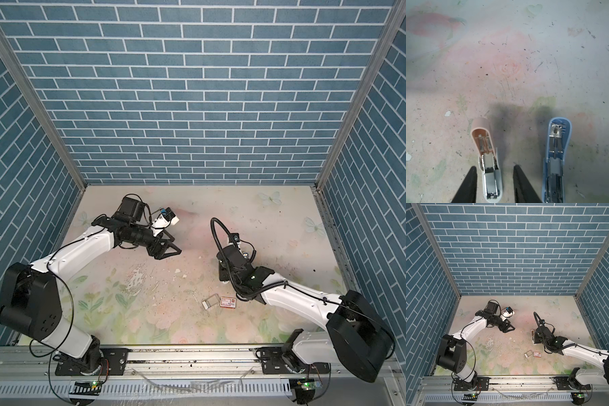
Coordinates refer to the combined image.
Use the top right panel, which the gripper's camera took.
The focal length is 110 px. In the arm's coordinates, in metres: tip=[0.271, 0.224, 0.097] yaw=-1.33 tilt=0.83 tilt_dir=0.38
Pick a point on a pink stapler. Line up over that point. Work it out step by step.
Pink stapler: pixel (483, 137)
Spot straight below the gripper: (501, 162)
Gap right in the picture ≈ -0.015 m
Gap up in the picture ≈ 0.030 m
Picture right, in the arm's axes = (cos(yaw), sin(yaw)) = (cos(-1.33), sin(-1.33)) = (0.238, -0.971)
Picture up, in the arm's axes = (-sin(yaw), cos(yaw)) = (0.971, 0.238)
Move = gap right · picture right + gap up · picture up = -0.015 · (0.238, -0.971) + 0.030 · (0.971, 0.238) = (0.026, 0.022) m
New position = tip + move = (0.271, 0.224) + (0.026, 0.022) = (0.297, 0.246) m
Distance to move = √(0.026² + 0.022²) = 0.034 m
Lined up before the move (within 0.02 m)? 0.034 ≥ 0.02, so no
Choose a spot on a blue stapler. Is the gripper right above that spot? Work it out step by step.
Blue stapler: pixel (558, 137)
Spot straight below the gripper: (501, 162)
Gap right in the picture ≈ 0.082 m
Gap up in the picture ≈ 0.030 m
Picture right, in the arm's axes = (cos(yaw), sin(yaw)) = (cos(-1.33), sin(-1.33)) = (0.238, -0.971)
Picture up, in the arm's axes = (-sin(yaw), cos(yaw)) = (0.971, 0.238)
Move = gap right · picture right + gap up · picture up = 0.082 · (0.238, -0.971) + 0.030 · (0.971, 0.238) = (0.049, -0.072) m
New position = tip + move = (0.271, 0.224) + (0.049, -0.072) = (0.320, 0.152) m
Distance to move = √(0.049² + (-0.072)²) = 0.087 m
Lined up (within 0.02 m)? 0.087 ≥ 0.02, so no
